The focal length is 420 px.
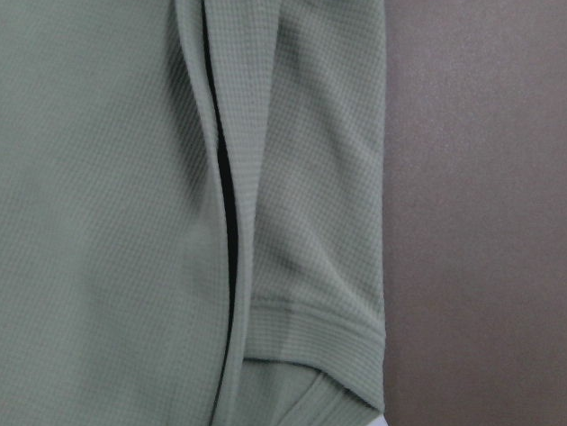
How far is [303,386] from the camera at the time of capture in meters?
0.166

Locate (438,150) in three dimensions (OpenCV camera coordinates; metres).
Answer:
(0.067, -0.027, 0.179)

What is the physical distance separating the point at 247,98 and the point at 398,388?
0.439ft

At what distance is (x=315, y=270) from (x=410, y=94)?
88 mm

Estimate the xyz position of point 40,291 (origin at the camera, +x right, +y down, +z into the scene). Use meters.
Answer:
(-0.099, 0.032, 0.170)

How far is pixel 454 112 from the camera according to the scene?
0.181 metres

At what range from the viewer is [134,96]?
0.181 meters

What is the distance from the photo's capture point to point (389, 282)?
17.1 cm

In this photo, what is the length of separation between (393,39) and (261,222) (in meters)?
0.101

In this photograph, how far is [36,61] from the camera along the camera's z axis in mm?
186

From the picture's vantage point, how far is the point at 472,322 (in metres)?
0.169

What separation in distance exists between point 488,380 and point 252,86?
0.155 metres

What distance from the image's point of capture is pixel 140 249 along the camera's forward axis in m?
0.172

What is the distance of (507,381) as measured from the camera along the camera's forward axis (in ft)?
0.546

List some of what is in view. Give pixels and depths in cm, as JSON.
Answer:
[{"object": "ribbed cuff", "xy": [311, 331], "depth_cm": 16.8}]
